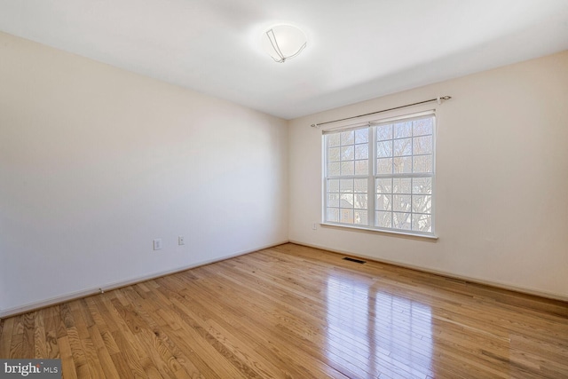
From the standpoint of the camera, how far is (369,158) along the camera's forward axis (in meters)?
3.51

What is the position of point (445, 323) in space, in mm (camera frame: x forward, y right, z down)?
(1840, 1315, 1088)

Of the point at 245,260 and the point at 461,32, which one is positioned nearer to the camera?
the point at 461,32

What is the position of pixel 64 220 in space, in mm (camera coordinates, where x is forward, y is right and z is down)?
(2197, -2130, 301)

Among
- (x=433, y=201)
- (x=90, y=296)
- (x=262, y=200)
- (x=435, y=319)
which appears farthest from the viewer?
(x=262, y=200)

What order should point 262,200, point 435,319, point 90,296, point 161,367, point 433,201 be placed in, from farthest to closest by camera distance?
point 262,200, point 433,201, point 90,296, point 435,319, point 161,367

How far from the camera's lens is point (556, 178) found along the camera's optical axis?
2.24 metres

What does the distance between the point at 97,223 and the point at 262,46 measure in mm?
2445

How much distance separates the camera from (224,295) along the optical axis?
7.73 feet

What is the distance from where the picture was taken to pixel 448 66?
97.0 inches

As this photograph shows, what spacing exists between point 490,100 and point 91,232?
4.55 metres

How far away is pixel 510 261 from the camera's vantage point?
2.45 m

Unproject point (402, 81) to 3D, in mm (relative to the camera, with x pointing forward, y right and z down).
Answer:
(2824, 1477, -1349)

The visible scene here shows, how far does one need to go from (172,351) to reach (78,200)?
179 cm

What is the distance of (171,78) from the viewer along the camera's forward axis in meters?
2.77

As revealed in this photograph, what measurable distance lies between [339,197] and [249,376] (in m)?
3.00

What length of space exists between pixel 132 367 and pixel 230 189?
8.03ft

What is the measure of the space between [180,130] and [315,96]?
6.40ft

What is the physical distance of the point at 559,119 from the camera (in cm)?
222

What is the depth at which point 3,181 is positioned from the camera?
193 centimetres

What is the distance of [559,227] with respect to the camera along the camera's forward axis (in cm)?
223

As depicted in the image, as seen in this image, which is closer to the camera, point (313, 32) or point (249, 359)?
point (249, 359)

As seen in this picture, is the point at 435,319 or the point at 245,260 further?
the point at 245,260
